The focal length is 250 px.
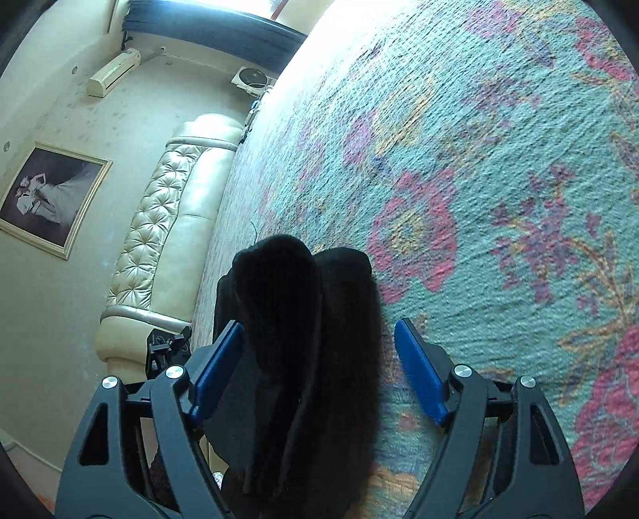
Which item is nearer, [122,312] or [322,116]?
[322,116]

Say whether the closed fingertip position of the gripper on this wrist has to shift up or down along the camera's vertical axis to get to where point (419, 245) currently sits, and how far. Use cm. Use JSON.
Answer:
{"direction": "up", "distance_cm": 4.3}

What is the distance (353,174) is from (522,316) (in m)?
0.177

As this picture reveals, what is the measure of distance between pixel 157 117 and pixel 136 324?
2028 mm

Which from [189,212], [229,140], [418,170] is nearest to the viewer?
[418,170]

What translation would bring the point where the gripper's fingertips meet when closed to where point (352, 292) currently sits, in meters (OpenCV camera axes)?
(0.019, -0.014, 0.027)

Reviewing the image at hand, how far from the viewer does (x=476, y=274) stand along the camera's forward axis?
9.7 cm

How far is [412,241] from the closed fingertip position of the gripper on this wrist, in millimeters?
70

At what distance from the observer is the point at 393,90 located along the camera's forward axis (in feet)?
0.599

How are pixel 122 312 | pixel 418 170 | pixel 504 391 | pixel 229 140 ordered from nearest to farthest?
pixel 504 391, pixel 418 170, pixel 122 312, pixel 229 140

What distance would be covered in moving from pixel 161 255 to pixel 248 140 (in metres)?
0.915

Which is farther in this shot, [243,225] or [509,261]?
[243,225]

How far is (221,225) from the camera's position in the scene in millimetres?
1165

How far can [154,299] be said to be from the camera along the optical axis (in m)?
1.135

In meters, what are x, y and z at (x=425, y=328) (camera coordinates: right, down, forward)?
(0.054, 0.036, 0.116)

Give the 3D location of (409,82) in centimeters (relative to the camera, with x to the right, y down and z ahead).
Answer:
(7.7, -15.3, 16.3)

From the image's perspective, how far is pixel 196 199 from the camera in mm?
1425

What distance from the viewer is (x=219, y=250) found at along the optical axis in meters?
0.982

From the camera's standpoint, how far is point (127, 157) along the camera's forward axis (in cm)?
152.2

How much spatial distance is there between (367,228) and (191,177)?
170.2 centimetres

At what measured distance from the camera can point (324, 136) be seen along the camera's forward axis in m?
0.295

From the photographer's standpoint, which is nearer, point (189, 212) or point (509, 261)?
point (509, 261)

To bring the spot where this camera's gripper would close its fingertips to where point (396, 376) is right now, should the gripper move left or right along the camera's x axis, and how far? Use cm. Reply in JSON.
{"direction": "right", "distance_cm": 4.1}

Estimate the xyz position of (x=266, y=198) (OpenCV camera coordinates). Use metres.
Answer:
(-0.106, -0.116, 0.463)

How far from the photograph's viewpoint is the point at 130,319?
102.1 cm

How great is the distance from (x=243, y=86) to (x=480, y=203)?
9.955 feet

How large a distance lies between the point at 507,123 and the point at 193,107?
9.396 ft
